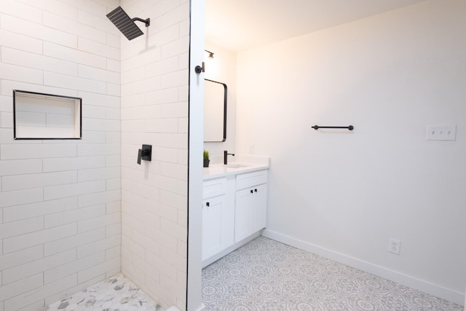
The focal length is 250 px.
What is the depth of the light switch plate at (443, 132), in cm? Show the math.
Opposite edges: (426, 132), (456, 132)
True size: about 23.3 cm
Size in pixels = 456 - 426 = 30 px
Depth = focal length * true size / size in pixels = 250 * 23.3 / 30 = 194.2 cm
